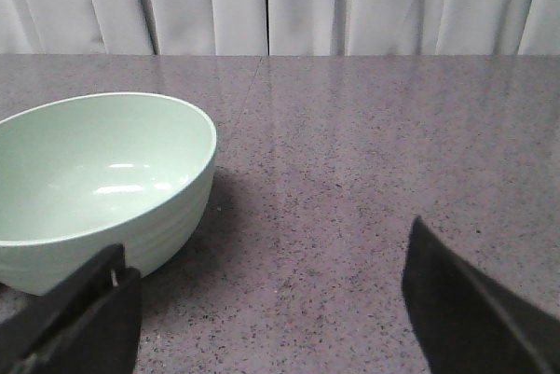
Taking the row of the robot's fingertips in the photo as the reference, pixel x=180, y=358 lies below it.
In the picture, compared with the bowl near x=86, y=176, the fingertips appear lower.
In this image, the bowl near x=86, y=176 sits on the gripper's left.
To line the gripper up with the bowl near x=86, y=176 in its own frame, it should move 16.6 centimeters left and 10.5 centimeters down.
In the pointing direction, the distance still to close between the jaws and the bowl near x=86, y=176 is 29.3 centimeters.
